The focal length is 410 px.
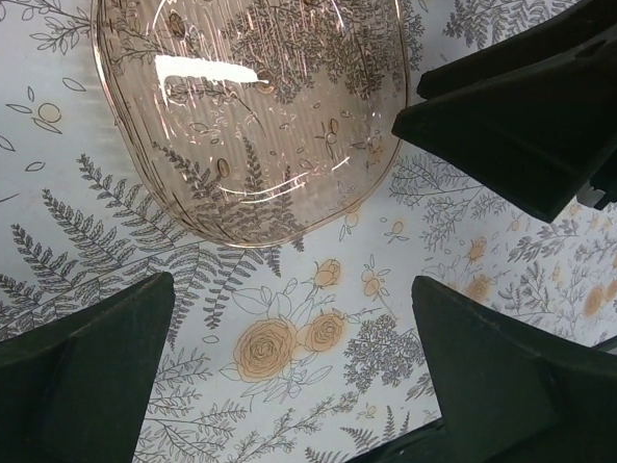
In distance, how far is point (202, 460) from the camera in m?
0.23

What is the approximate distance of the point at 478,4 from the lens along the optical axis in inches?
9.98

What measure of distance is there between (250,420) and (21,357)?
195 millimetres

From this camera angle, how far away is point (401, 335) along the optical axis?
11.66 inches

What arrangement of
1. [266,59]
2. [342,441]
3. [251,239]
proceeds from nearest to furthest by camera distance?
[266,59] < [251,239] < [342,441]

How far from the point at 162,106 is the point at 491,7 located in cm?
21.7

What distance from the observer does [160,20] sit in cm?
16.4

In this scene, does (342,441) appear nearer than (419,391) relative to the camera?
Yes

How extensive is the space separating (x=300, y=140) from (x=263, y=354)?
0.12m

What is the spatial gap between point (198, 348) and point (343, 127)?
0.465 feet

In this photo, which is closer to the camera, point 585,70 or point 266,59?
point 585,70

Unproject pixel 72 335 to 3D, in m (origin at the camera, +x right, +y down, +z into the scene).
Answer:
(-0.051, 0.022, 0.085)

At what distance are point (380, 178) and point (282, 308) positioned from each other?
0.317 feet

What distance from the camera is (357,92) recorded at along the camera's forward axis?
0.22m

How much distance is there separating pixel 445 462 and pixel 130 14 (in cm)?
42.8

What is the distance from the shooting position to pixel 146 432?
20.8 cm

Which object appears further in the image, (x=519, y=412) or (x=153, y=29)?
(x=153, y=29)

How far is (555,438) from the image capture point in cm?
6.9

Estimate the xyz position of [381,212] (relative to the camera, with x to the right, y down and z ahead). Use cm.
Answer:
(4.5, -1.2, 25.5)

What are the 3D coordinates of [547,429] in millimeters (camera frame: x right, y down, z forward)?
(41, 34, 70)

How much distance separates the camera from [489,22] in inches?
10.34

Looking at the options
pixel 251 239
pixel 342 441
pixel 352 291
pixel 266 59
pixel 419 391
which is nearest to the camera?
pixel 266 59

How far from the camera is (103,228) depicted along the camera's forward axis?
0.567ft
